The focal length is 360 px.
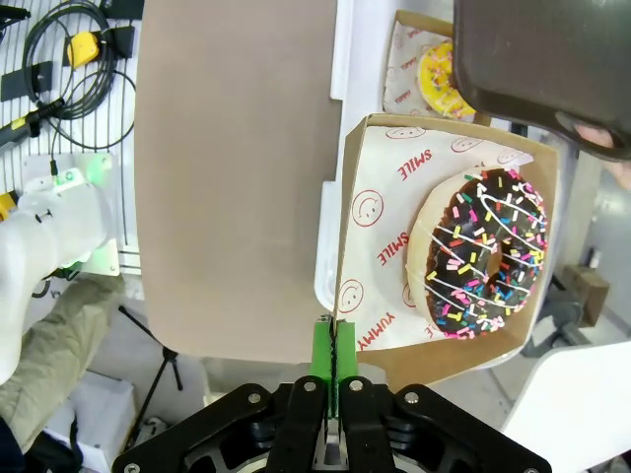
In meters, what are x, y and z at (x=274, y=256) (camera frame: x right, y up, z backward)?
(-0.057, -0.016, -0.487)

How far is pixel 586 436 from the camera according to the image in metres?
0.778

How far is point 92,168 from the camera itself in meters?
0.556

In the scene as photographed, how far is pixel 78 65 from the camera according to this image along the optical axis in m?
0.465

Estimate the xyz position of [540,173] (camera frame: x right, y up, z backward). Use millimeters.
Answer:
(138, 44, -187)

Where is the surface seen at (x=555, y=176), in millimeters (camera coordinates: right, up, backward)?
(146, 42, -181)

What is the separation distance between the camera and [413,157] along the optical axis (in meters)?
0.168

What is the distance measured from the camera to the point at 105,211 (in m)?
0.581

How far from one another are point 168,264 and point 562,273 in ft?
6.029

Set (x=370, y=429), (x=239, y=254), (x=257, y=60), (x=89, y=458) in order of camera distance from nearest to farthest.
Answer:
1. (x=370, y=429)
2. (x=257, y=60)
3. (x=239, y=254)
4. (x=89, y=458)

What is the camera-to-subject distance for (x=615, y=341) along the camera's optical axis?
0.626 meters

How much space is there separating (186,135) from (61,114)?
0.332 m

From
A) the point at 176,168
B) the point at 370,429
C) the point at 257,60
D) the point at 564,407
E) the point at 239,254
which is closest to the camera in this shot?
the point at 370,429

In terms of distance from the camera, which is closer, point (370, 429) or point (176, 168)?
point (370, 429)

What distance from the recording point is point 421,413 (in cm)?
9.6

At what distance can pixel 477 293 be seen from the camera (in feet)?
0.558

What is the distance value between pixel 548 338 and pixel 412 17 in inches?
52.75

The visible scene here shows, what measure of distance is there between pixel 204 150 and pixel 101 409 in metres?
1.704

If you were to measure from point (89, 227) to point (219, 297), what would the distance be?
0.921ft

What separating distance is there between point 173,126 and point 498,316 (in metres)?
0.419

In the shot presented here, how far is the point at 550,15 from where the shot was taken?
0.203m

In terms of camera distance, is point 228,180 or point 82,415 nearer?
point 228,180

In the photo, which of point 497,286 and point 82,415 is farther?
point 82,415
